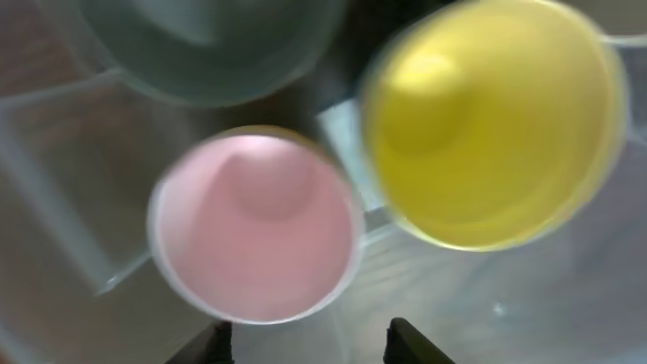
1. Getting the pale grey curved bowl located at (209, 53) to the yellow cup located at (494, 108) means moving it which way on screen, right or left?
right
2. Please state whether the pale grey curved bowl located at (209, 53) is down or up from the yellow cup located at (494, 108) in the image frame.
up
3. After the gripper moves 200 millimeters in its pointing direction, are the fingertips beyond the point level with the yellow cup located at (494, 108)?
yes
4. If the gripper were moved 100 millimeters forward, would its fingertips stop short of the pale grey curved bowl located at (209, 53)?
yes
